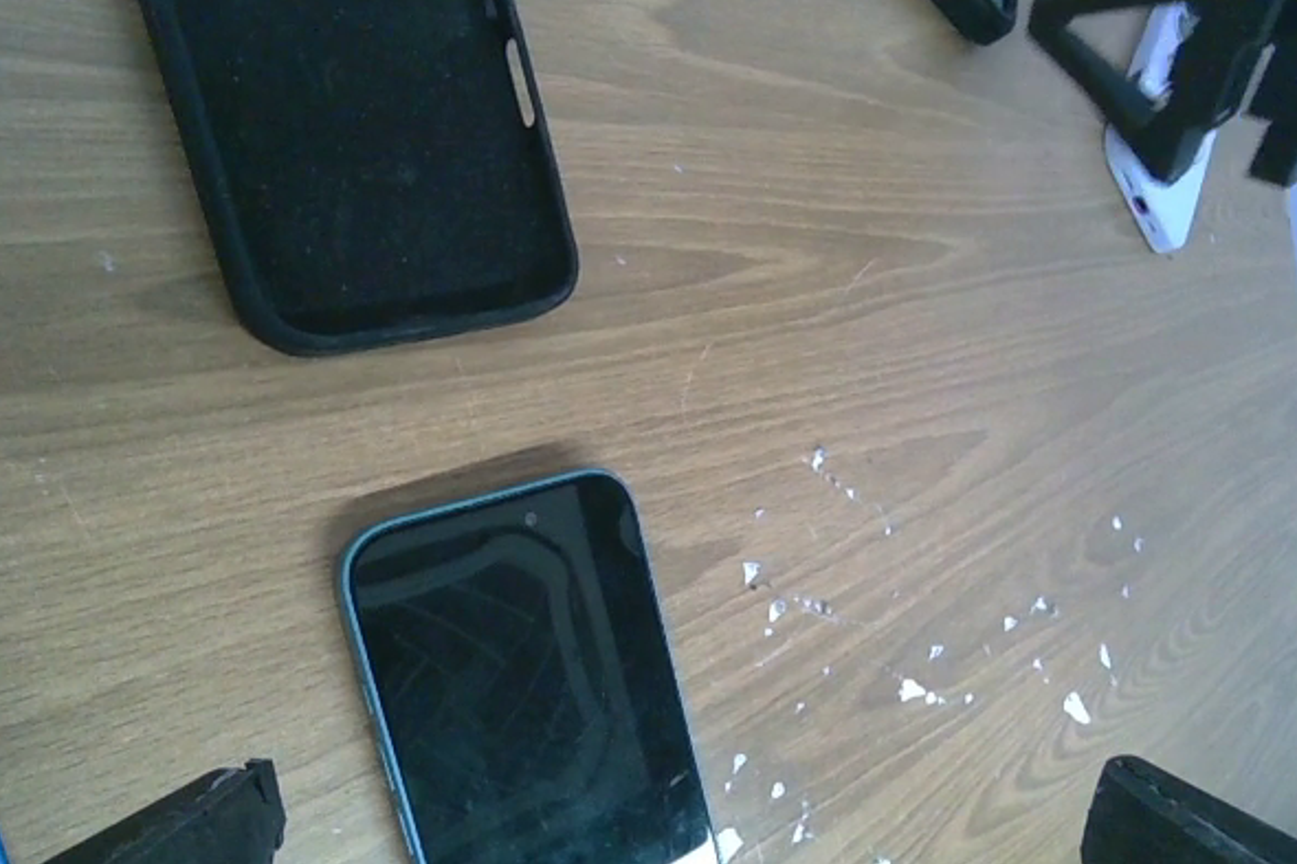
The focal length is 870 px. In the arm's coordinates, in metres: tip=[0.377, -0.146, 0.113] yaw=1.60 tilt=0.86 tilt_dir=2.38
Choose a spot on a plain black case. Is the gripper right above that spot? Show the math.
Plain black case: at (379, 190)
Where the gripper would land: (374, 731)
Error right in the picture: about -0.002 m
Error up in the picture: about 0.110 m
Picture right, in the arm's axes = (cos(yaw), sin(yaw)) = (cos(1.60), sin(1.60)) = (-0.029, 1.000)
Picture up, in the arm's axes = (-sin(yaw), cos(yaw)) = (-1.000, -0.029)
Move = error right * picture right + error up * picture up = -0.002 * (-0.029, 1.000) + 0.110 * (-1.000, -0.029) = (-0.110, -0.005) m
Goal = tip + move = (0.377, -0.146) + (-0.110, -0.005) = (0.267, -0.151) m
Distance to move = sqrt((-0.110)^2 + (-0.005)^2) = 0.110 m
Lined up (within 0.02 m)? 0.110 >= 0.02, so no
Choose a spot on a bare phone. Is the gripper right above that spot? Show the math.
Bare phone: at (502, 614)
Where the gripper would land: (374, 731)
Error right in the picture: about 0.027 m
Error up in the picture: about 0.022 m
Picture right, in the arm's axes = (cos(yaw), sin(yaw)) = (cos(1.60), sin(1.60)) = (-0.029, 1.000)
Picture up, in the arm's axes = (-sin(yaw), cos(yaw)) = (-1.000, -0.029)
Move = error right * picture right + error up * picture up = 0.027 * (-0.029, 1.000) + 0.022 * (-1.000, -0.029) = (-0.023, 0.026) m
Goal = tip + move = (0.377, -0.146) + (-0.023, 0.026) = (0.354, -0.120) m
Distance to move = sqrt((-0.023)^2 + 0.026^2) = 0.035 m
Lined up (within 0.02 m)? 0.035 >= 0.02, so no
